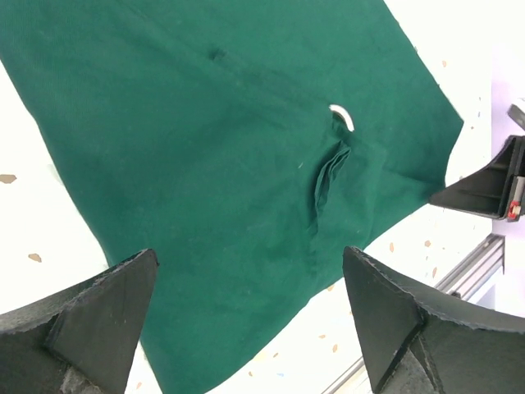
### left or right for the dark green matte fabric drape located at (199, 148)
Left.

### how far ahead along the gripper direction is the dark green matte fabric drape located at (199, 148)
4.2 inches.

